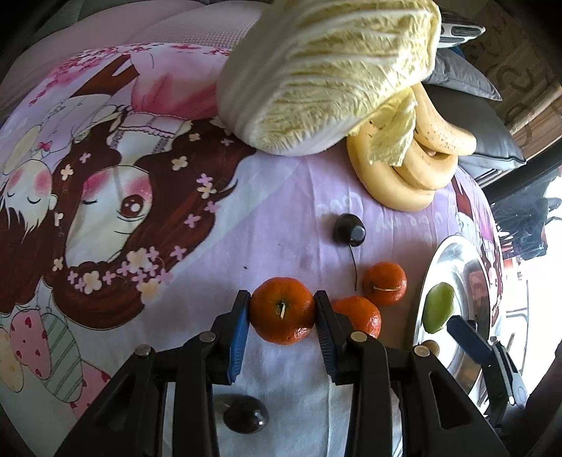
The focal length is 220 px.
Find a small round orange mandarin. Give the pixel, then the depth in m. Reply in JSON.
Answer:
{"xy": [282, 310], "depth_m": 0.103}

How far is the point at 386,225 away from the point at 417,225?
2.41 inches

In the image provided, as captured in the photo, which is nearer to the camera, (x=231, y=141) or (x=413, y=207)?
(x=231, y=141)

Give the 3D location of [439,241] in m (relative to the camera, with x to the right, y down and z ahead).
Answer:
(0.212, 0.000, 0.229)

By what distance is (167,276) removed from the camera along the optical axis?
126mm

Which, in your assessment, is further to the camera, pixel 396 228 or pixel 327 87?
pixel 396 228

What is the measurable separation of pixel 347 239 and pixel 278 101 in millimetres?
111

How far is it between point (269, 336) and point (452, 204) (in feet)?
1.189

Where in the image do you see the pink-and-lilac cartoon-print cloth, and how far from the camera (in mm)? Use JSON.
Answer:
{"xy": [158, 175], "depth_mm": 140}

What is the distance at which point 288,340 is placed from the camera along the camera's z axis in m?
0.105

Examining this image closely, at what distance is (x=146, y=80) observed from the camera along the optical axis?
0.518 ft

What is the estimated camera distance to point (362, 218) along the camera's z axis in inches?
7.43

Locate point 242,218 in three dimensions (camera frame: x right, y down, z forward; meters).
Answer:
(-0.026, -0.017, 0.152)

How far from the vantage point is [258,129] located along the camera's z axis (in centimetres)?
13.6

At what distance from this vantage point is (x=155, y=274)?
0.123 metres

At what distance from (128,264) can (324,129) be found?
0.158m

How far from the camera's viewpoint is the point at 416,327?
14.1cm

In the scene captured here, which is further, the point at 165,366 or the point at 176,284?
the point at 176,284

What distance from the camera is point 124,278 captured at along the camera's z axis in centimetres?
11.5
